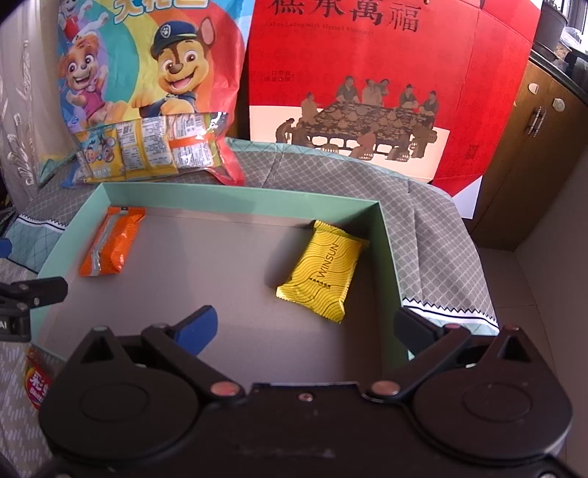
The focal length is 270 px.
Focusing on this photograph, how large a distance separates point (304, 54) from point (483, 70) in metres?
0.318

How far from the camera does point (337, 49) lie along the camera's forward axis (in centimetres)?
33.2

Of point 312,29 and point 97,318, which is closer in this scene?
point 97,318

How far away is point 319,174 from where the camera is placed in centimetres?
43.9

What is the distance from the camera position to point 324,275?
279mm

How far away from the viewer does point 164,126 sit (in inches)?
13.26

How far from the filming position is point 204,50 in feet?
1.013

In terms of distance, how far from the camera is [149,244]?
30.7cm

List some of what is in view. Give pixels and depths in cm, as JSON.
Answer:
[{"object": "red box", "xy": [368, 81], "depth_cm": 36.8}, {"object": "cartoon bag", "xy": [147, 74], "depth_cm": 31.0}]

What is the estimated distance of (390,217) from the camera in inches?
15.39

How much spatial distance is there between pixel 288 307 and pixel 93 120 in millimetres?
427

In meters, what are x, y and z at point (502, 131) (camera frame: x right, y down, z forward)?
(0.447, -0.251, 0.460)

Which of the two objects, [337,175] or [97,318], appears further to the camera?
[337,175]

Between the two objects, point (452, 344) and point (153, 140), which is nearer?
point (452, 344)

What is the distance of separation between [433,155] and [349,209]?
10.21 inches

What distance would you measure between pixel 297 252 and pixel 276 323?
3.74 inches

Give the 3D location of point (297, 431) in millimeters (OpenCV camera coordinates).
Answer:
(-1, 35, 43)

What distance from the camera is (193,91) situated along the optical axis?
0.327 meters
